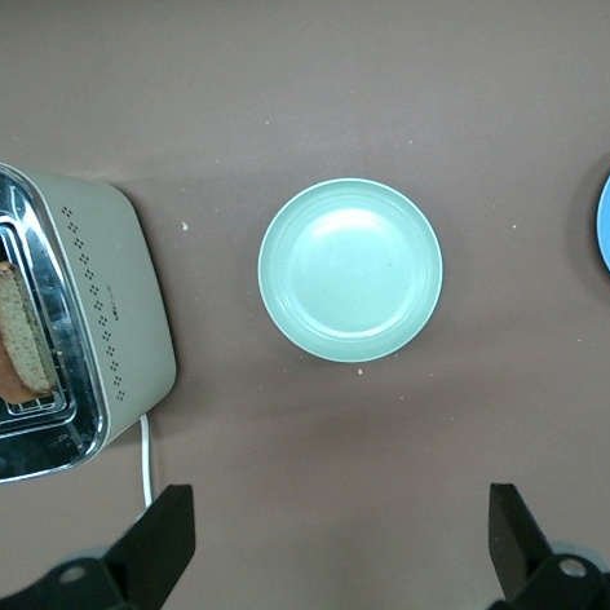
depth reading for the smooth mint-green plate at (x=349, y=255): 21.9 inches.
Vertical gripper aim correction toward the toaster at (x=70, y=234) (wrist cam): Up.
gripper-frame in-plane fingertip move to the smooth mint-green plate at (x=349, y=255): Left 0.7 inches and up 3.3 inches.
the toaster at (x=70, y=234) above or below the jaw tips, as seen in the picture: Above.
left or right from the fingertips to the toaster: Left.
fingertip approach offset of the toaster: 9.6 inches.
